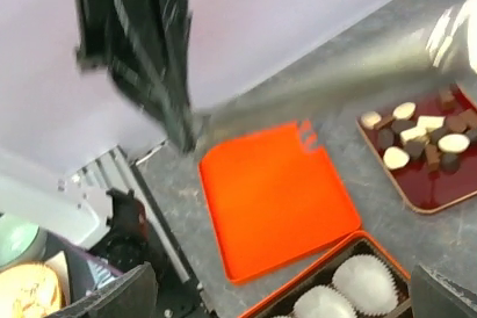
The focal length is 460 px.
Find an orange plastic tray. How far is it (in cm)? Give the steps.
Position in the image: (281, 207)
Opposite edges: (212, 222), (334, 170)
Apparent size = √((334 - 212)² + (222 - 170)²) = 133 px
Real size ≈ 20.3 cm
Depth = focal length · real size / apparent size = 460 · 20.3 / 133 = 70.2 cm
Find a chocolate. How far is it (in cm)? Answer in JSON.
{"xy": [431, 150], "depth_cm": 64.2}
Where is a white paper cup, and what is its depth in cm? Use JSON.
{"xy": [325, 312], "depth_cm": 53.9}
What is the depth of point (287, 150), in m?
0.744
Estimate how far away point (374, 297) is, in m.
0.534
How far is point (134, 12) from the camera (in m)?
0.269
